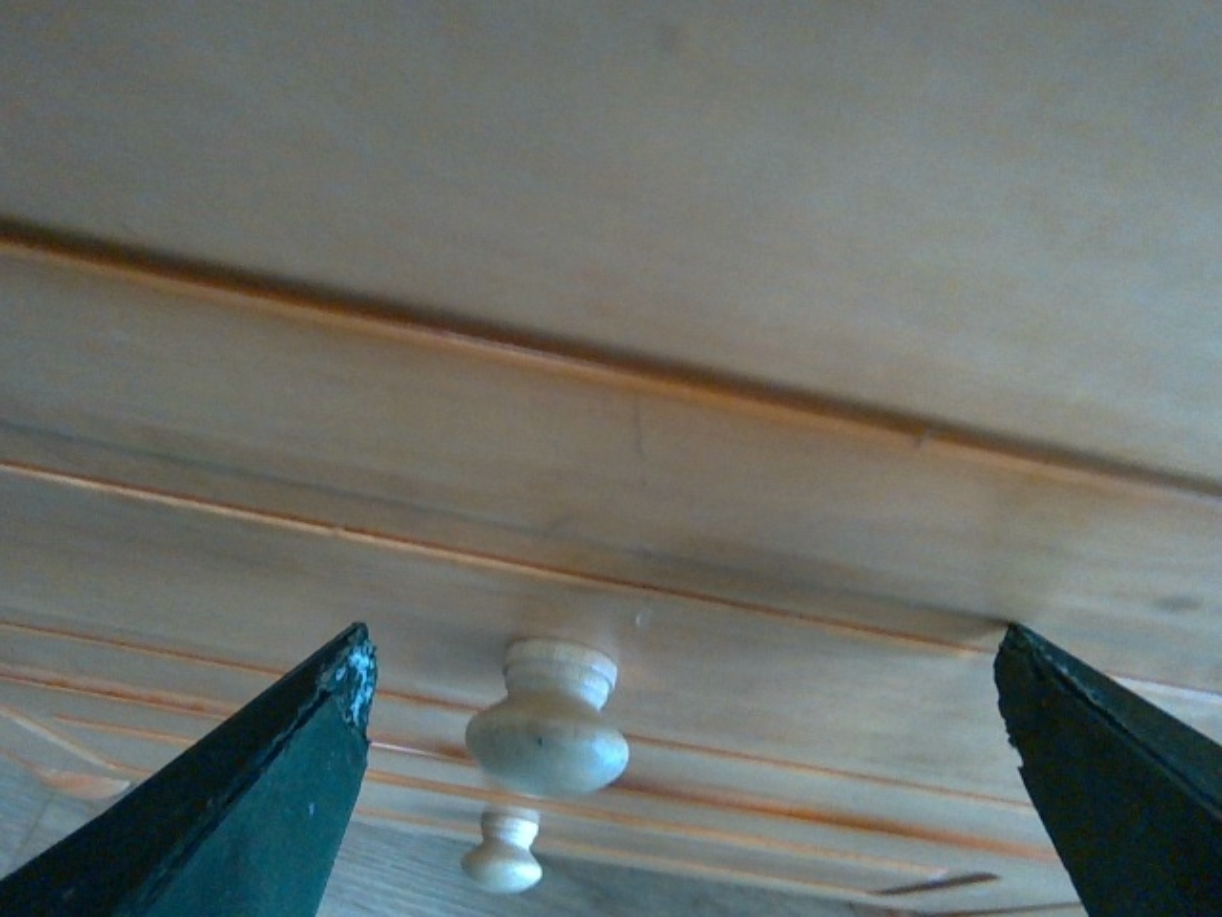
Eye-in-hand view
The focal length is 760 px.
Find the true width of the pale round knob at <547, 717>. -> 0.019 m
What is the depth value of the pale round knob at <547, 717>? -> 0.106 m
